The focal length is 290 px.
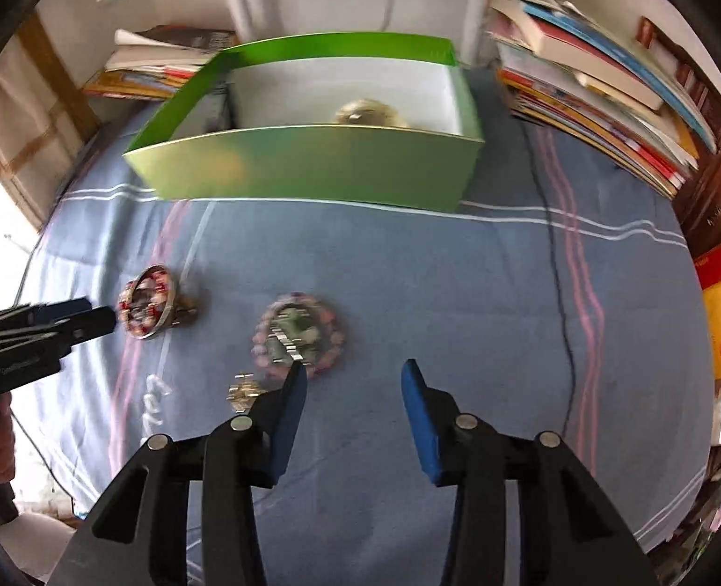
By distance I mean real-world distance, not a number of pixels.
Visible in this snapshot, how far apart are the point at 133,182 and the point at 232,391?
28.6cm

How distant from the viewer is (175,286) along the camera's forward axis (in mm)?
184

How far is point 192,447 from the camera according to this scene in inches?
2.67

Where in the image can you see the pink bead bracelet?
(298, 335)

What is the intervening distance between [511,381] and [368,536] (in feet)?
0.431

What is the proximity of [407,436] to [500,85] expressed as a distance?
41.7 cm

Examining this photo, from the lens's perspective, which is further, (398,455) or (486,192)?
(486,192)

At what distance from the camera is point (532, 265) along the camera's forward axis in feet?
0.615

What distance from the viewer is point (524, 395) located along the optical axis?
15.5 centimetres

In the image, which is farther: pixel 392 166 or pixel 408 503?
pixel 392 166

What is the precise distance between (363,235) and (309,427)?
0.133 meters

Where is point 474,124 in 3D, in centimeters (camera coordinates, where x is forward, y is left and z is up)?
(14.6, -7.1, 10.4)

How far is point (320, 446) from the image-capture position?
15.1cm

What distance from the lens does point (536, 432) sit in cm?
14.4

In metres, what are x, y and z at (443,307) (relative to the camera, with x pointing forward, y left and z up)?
(0.179, -0.053, -0.009)

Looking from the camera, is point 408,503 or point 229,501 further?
point 408,503

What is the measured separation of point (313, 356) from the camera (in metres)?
0.166

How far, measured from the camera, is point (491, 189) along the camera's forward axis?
21.3 centimetres
